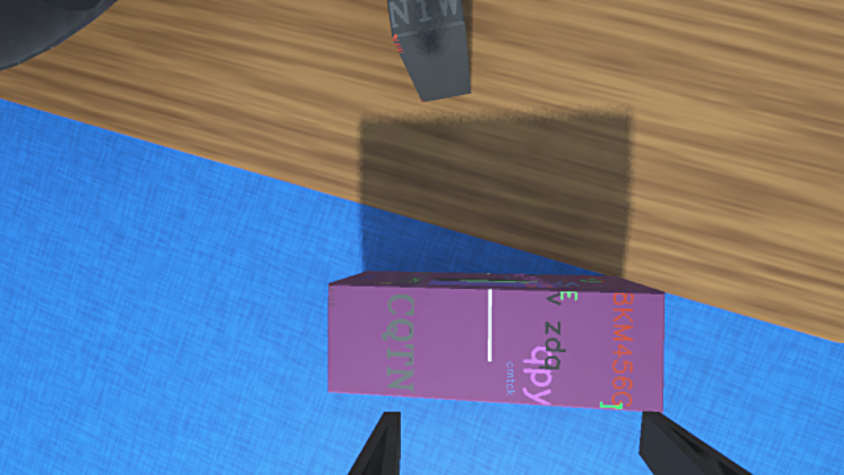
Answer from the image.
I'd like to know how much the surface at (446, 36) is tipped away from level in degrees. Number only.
90
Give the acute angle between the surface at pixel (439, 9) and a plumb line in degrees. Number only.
90
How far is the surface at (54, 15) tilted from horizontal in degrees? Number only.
43
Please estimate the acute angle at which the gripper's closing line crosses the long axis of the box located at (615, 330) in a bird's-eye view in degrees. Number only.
0
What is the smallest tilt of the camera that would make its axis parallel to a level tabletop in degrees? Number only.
82
